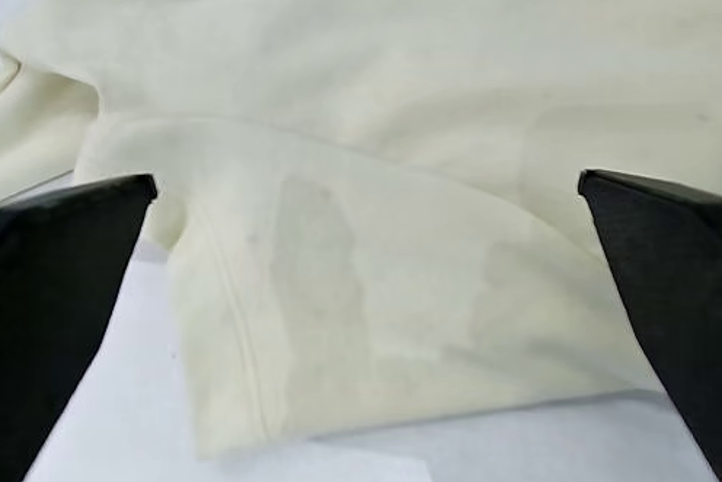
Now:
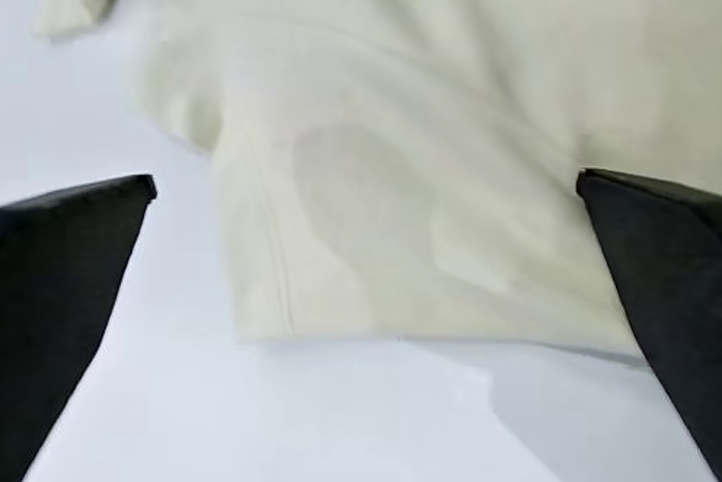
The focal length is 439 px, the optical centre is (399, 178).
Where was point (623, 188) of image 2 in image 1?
on the gripper
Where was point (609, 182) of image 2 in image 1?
on the gripper
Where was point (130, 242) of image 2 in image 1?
on the gripper
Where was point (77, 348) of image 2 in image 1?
on the gripper
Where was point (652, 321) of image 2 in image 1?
on the gripper
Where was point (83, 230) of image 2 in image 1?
on the gripper
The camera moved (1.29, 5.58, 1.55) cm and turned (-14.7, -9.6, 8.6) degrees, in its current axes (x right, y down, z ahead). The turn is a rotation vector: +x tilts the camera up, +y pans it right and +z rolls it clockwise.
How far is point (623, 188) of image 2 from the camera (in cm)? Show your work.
In image 1: it moves with the camera, so can't triangulate
Depth ≈ 7.9 cm
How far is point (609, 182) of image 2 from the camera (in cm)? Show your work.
In image 1: it moves with the camera, so can't triangulate
Depth ≈ 8.3 cm
